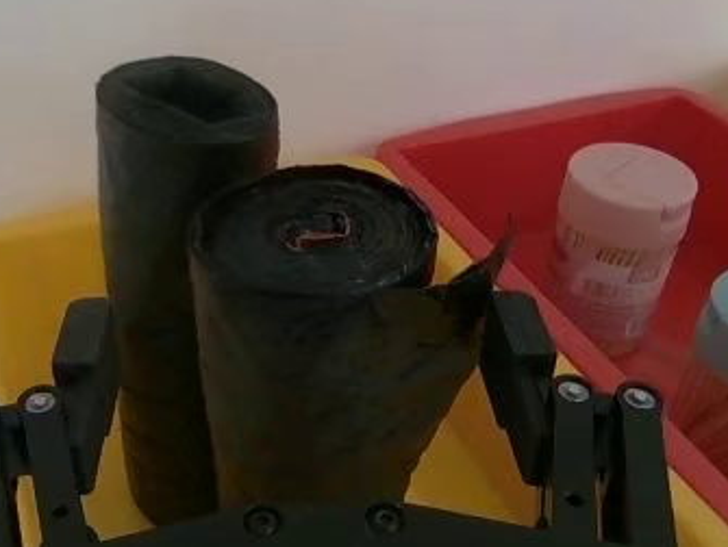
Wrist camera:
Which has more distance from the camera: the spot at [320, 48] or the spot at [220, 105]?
the spot at [320, 48]
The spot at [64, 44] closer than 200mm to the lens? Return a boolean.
false
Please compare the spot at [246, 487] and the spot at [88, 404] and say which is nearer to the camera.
the spot at [88, 404]
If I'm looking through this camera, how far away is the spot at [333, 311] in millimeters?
around 152mm
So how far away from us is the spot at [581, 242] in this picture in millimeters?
around 366mm
